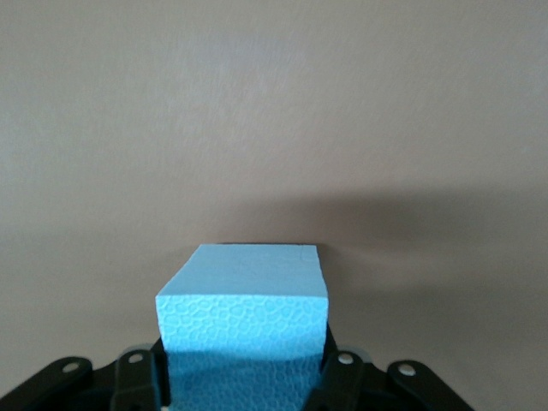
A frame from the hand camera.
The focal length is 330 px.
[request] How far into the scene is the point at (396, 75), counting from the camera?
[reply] 164 mm
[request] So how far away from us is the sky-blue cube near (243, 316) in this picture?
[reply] 118 mm
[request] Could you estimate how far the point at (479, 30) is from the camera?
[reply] 158 mm
